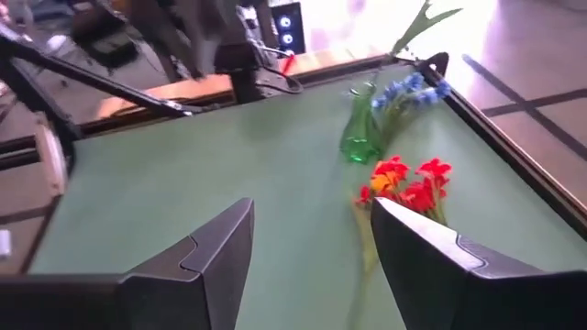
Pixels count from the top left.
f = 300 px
How far into the scene is pixel (270,271), counting from the camera? I need it in inches. Number only.
Answer:
15.3
How much extra depth does pixel (356,81) have over pixel (382,165)? I need it in inches. Number only.
Answer:
8.7
What's the z-distance of pixel (149,149) from the camera? I need it in inches. Number only.
Answer:
22.8
Pixel (104,16) — depth? I need it in inches. Number only.
Answer:
10.1
Which is at less depth: pixel (584,159) or pixel (306,19)?
Answer:
pixel (584,159)
How long would a straight line from pixel (356,81) to pixel (306,19) be? I need it in inches. Number only.
Answer:
100.2
